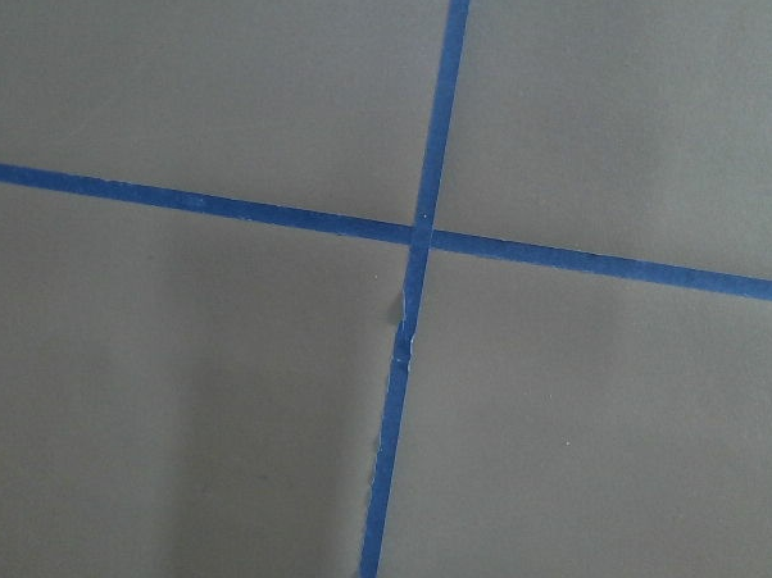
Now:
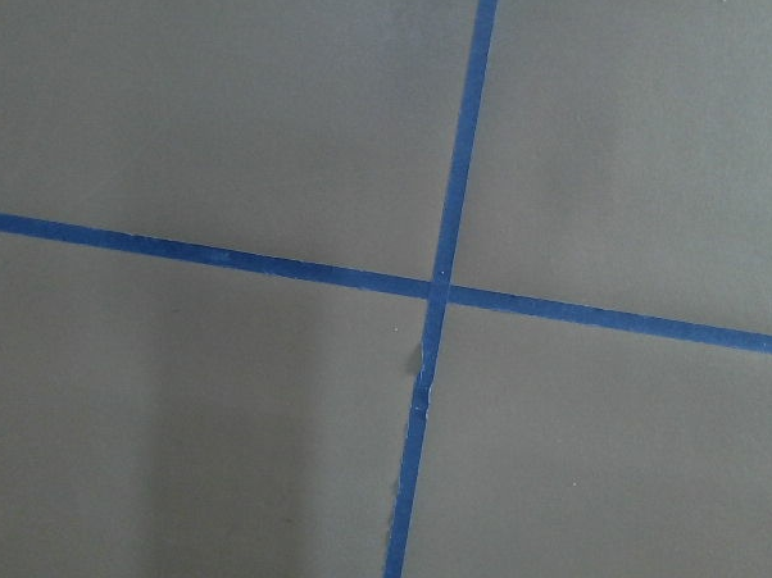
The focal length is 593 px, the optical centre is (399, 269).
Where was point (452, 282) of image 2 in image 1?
[434, 227]
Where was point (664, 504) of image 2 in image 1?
[668, 466]
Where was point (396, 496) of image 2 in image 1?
[378, 453]
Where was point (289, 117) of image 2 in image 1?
[265, 57]
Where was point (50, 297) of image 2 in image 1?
[28, 245]
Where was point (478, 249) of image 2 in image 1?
[463, 191]
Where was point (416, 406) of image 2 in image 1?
[397, 358]
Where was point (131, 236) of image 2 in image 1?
[107, 182]
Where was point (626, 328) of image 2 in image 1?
[623, 275]
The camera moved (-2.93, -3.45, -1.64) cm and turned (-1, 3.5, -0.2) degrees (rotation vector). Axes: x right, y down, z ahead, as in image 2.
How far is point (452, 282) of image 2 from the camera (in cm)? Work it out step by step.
In image 1: (434, 227)
Lens distortion: small
Corrected for the turn = (434, 227) rotated by (1, -3.5, 0.2) degrees = (398, 217)
Shift in y = 217 − 282 = -65 px
Pixels from centre = 217 − 269 = -52 px
Depth = (focal length × move down − pixels from centre × move ahead) / shift = (593 × (-3.45) − (-52) × (-1.64)) / (-65) = (-2045.85 − 85.28) / (-65) = -2131.13 / (-65) = 32.8 cm
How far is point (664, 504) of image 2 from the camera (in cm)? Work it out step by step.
In image 1: (668, 466)
Lens distortion: small
Corrected for the turn = (668, 466) rotated by (1, -3.5, 0.2) degrees = (623, 451)
Shift in y = 451 − 504 = -53 px
Pixels from centre = 451 − 269 = 182 px
Depth = (focal length × move down − pixels from centre × move ahead) / shift = (593 × (-3.45) − 182 × (-1.64)) / (-53) = (-2045.85 − (-298.48)) / (-53) = -1747.37 / (-53) = 33.0 cm
